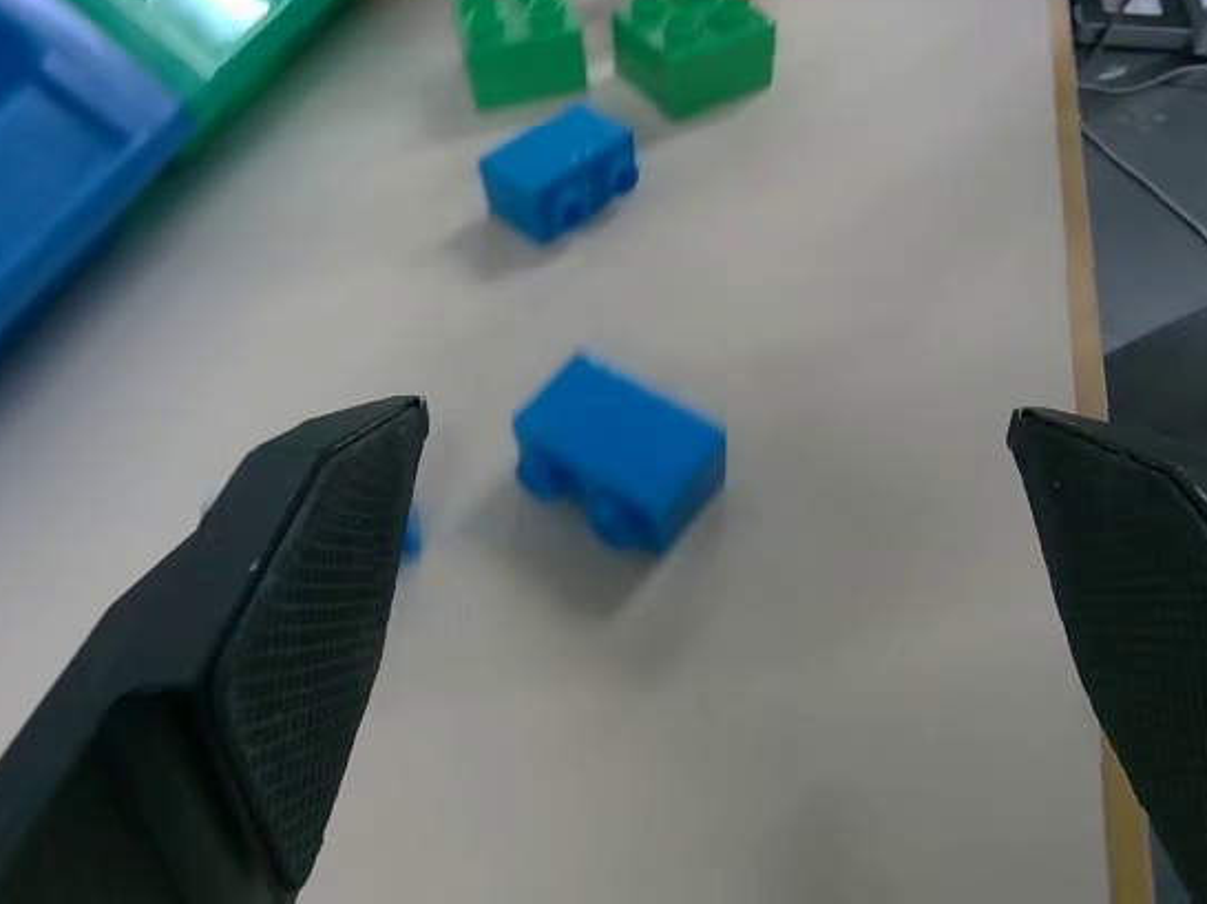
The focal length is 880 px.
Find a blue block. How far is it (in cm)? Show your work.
Position in the image: (609, 445)
Edge pixels: (536, 401), (700, 509)
Size in pixels = sqrt((700 - 536)^2 + (509 - 401)^2) = 196 px
Actual size: about 3.4 cm
Distance = focal length * actual size / size in pixels = 880 * 3.4 / 196 = 15.3 cm
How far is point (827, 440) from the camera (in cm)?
15.3
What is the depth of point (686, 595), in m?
0.14
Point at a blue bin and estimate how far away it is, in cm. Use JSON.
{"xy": [60, 124], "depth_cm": 17.1}
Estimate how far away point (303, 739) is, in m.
0.07
